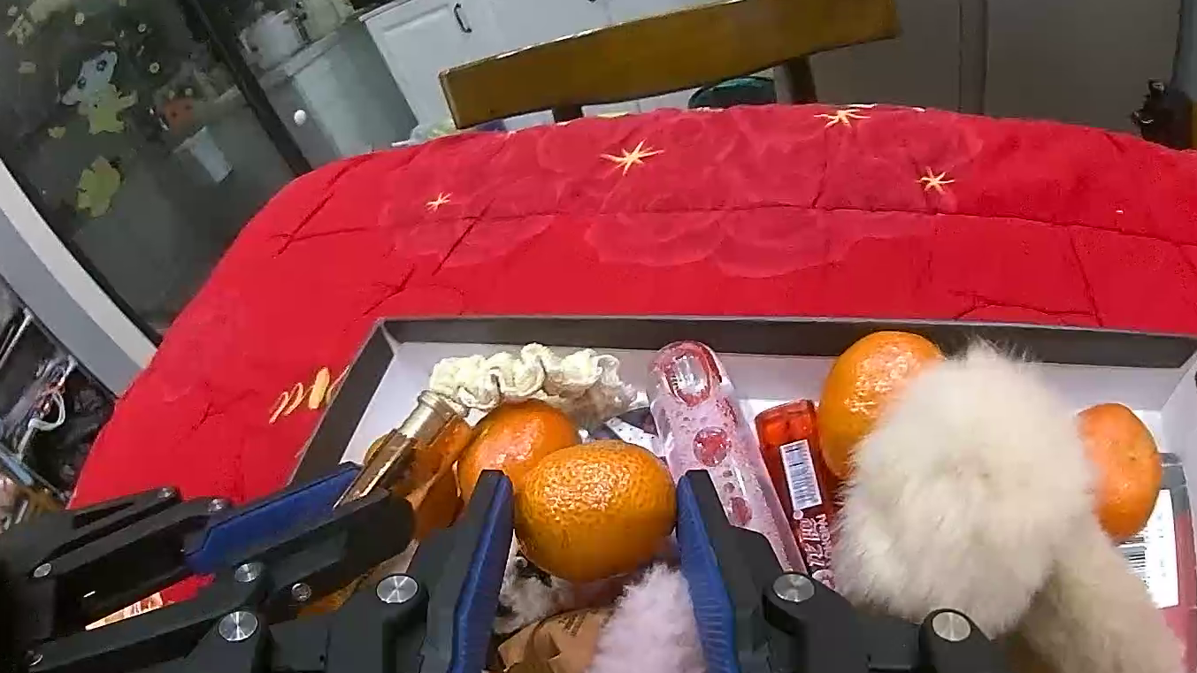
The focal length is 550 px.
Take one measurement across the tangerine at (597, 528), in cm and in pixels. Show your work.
Real span ≈ 3.0 cm
Edges: (583, 444), (607, 580)
Span in pixels = sqrt((607 - 583)^2 + (580 - 444)^2) = 138 px
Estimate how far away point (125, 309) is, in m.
1.071
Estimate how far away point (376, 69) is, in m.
1.823
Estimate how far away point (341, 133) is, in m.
1.757
